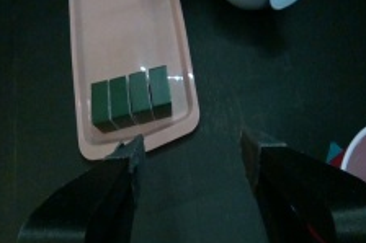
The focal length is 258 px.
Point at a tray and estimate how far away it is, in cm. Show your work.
Location: (115, 3)
Endpoints: (72, 64), (188, 48)
Apparent size = sqrt((188 - 72)**2 + (64 - 48)**2) = 117 px
Actual size ~ 15.3 cm
Depth = focal length * actual size / apparent size = 258 * 15.3 / 117 = 33.7 cm
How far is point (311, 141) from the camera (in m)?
0.312
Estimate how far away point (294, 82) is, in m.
0.331
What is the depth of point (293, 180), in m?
0.091
